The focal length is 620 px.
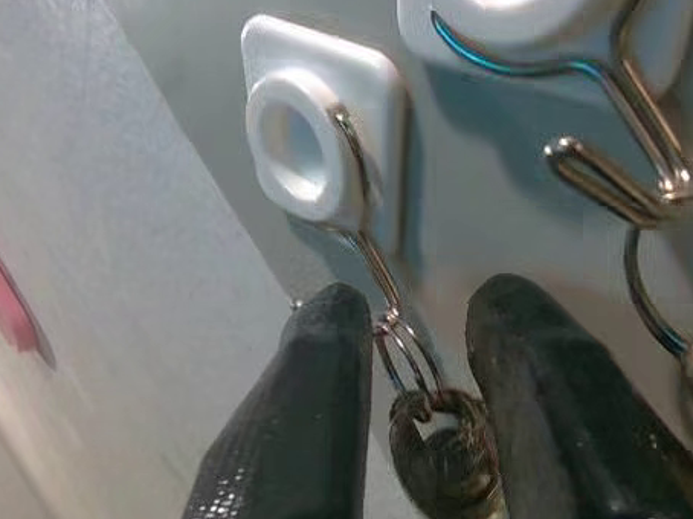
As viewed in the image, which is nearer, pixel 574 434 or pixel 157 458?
pixel 574 434

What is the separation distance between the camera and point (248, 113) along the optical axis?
133 millimetres

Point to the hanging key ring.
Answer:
[422, 359]

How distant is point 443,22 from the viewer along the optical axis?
8.8cm

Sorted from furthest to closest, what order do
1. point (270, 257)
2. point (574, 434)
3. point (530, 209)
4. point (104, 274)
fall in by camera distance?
point (104, 274), point (270, 257), point (530, 209), point (574, 434)

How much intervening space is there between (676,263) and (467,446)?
0.054 metres

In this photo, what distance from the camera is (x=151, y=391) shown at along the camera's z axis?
33.6 cm

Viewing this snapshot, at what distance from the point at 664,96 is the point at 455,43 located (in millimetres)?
30

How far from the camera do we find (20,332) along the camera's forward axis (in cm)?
52.3

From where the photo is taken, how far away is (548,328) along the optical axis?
77 mm

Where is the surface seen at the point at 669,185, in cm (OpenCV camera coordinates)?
(4.2, -1.0, 7.8)

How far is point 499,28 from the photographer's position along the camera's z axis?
0.258 ft

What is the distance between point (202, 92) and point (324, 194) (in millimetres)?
63

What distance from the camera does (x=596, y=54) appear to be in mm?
74

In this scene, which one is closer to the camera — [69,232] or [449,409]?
[449,409]

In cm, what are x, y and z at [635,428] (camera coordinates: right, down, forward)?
(3.0, 1.7, 6.2)

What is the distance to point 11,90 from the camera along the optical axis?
30.1cm

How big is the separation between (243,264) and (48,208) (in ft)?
0.639
